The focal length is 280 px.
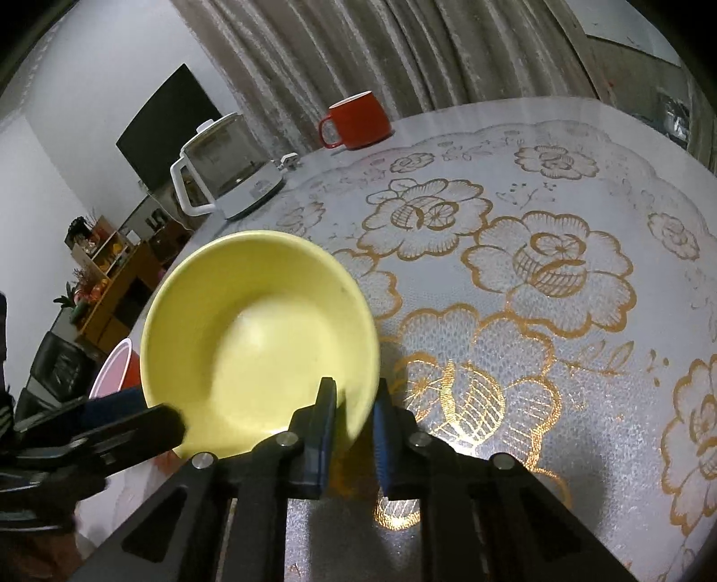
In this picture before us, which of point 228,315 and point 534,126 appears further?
point 534,126

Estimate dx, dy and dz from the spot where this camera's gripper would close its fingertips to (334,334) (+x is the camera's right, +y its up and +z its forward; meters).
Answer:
(-0.010, 0.026, 0.002)

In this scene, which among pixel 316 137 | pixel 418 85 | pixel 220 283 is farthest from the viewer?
pixel 316 137

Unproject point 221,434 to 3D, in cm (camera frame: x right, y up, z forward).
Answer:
(-6.7, -6.3, 11.9)

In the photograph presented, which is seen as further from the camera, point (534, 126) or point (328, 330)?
point (534, 126)

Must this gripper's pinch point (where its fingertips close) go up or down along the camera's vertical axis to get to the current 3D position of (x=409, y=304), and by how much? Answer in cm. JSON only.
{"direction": "up", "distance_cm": 4.0}

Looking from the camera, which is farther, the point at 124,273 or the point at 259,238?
the point at 124,273

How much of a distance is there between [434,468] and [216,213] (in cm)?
64.6

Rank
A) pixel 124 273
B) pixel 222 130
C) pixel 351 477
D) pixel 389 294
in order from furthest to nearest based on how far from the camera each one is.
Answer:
pixel 124 273
pixel 222 130
pixel 389 294
pixel 351 477

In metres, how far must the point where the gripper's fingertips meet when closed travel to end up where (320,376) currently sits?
0.018

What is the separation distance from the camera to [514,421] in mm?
93

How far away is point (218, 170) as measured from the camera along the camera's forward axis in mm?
374

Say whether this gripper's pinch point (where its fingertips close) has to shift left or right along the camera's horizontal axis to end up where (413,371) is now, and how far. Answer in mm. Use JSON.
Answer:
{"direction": "right", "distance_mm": 28}

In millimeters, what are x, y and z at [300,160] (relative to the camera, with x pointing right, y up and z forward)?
(-105, 301, 485)

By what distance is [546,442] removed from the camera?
0.264 ft

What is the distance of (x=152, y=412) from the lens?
3.44 inches

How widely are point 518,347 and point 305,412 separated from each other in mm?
98

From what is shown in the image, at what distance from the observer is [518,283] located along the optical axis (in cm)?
13.1

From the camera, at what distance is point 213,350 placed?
141 mm

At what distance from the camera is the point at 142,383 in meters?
0.105

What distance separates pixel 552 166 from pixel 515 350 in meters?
0.197

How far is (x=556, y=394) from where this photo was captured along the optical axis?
90 mm

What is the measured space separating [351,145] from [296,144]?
1305 millimetres

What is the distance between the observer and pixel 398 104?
115.9 centimetres

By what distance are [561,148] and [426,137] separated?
0.624ft

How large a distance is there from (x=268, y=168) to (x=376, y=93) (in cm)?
120.8

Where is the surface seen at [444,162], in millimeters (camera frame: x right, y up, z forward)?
(98, 158, 250)
